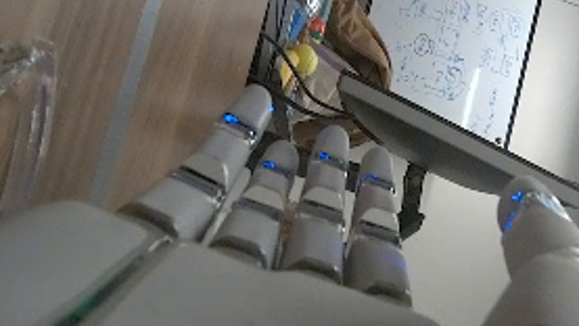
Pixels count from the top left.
dist the spot at (496,115) to the spot at (485,241) in m? -> 0.59 m.
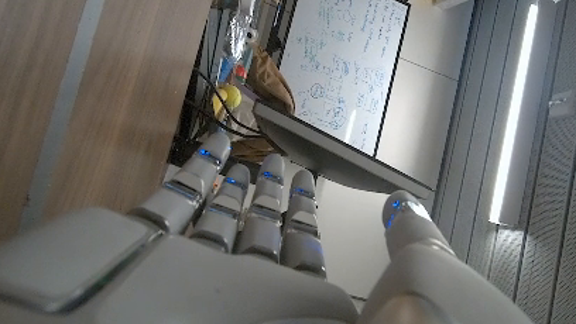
dist the spot at (84,90) to the spot at (431,57) in m? -> 2.66 m.
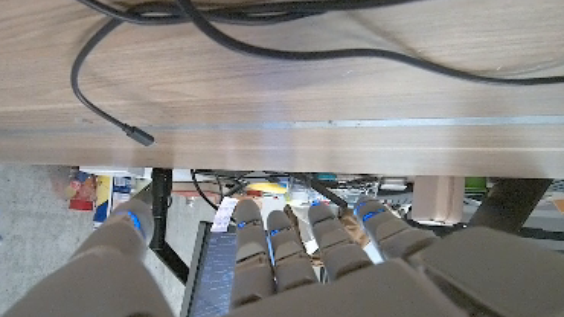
dist the spot at (267,165) to the spot at (233,130) in m? -> 0.20 m.
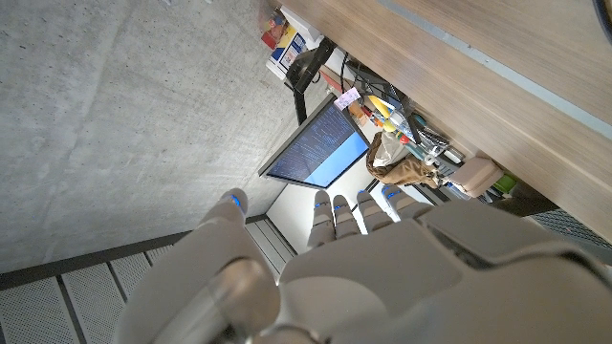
dist the spot at (157,243) to the spot at (187,128) in m? -> 0.89 m.
